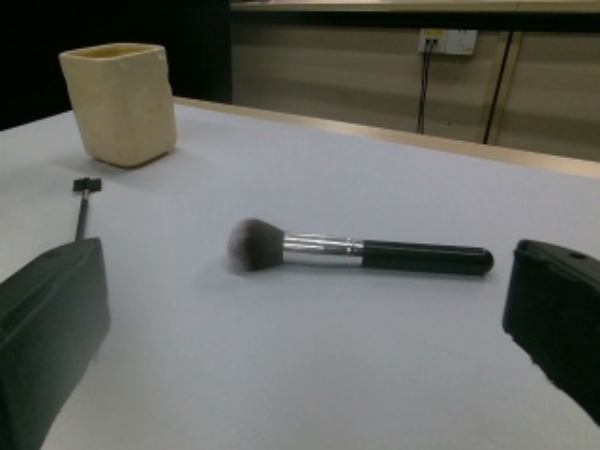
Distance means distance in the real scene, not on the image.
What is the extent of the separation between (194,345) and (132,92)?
269 mm

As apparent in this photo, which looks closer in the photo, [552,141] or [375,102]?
[552,141]

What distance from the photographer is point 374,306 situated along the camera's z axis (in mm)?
236

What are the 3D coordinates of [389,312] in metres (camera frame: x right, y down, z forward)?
(0.049, 0.049, 0.232)

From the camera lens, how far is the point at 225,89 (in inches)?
55.92

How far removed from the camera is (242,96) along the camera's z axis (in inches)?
69.27

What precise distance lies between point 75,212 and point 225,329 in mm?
197

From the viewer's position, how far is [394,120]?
1.531 metres

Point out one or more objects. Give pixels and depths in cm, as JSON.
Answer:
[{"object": "cup", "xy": [120, 89], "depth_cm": 36.2}, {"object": "powder brush", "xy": [359, 250], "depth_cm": 25.9}]

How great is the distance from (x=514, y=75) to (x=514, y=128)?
0.168 m

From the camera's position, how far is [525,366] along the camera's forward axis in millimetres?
201

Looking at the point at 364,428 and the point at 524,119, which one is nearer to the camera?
the point at 364,428

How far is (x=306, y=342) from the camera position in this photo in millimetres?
213

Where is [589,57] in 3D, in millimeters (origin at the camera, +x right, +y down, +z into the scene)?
(820, -478, 1220)

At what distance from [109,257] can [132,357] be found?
9.8 cm

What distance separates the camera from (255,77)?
5.546 ft

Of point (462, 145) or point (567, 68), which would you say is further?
point (567, 68)

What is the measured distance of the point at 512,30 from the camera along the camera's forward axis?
46.31 inches
